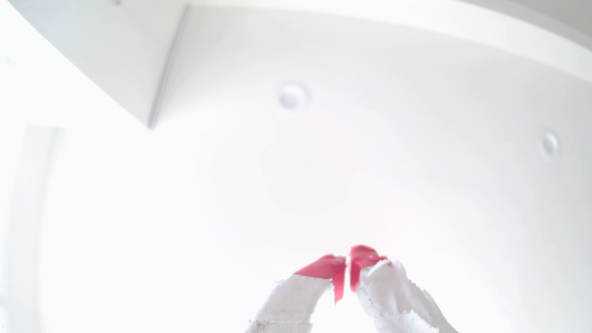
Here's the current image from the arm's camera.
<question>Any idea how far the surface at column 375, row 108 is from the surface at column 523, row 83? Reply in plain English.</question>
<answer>The surface at column 375, row 108 and the surface at column 523, row 83 sit about 30 centimetres from each other.</answer>
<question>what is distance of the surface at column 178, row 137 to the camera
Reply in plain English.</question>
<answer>The camera sees the surface at column 178, row 137 at a depth of 62 centimetres.</answer>
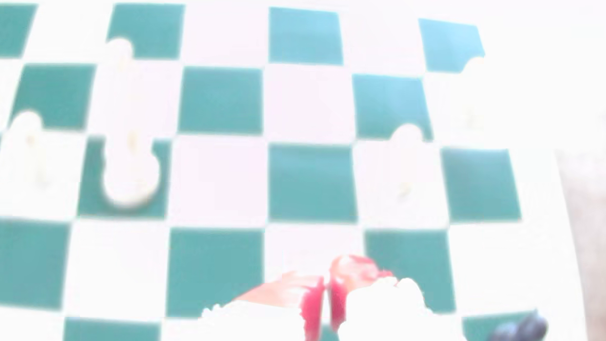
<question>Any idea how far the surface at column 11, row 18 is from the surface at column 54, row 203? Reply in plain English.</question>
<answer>The surface at column 11, row 18 and the surface at column 54, row 203 sit about 11 centimetres from each other.</answer>
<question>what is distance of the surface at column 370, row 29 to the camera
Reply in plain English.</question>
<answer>The camera sees the surface at column 370, row 29 at a depth of 31 centimetres.</answer>
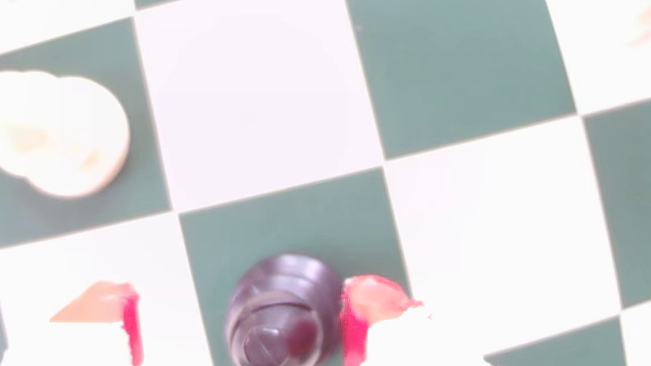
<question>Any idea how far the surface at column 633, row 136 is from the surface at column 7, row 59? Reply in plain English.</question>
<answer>The surface at column 633, row 136 and the surface at column 7, row 59 sit about 12 centimetres from each other.</answer>
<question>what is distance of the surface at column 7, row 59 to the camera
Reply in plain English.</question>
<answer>The camera sees the surface at column 7, row 59 at a depth of 14 centimetres.</answer>
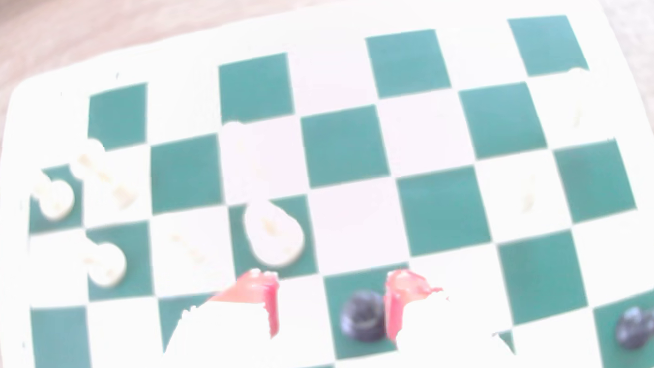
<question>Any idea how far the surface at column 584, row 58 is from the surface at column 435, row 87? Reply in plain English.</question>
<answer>The surface at column 584, row 58 and the surface at column 435, row 87 sit about 8 centimetres from each other.</answer>
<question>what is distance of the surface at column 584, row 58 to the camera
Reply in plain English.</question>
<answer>The camera sees the surface at column 584, row 58 at a depth of 26 centimetres.</answer>
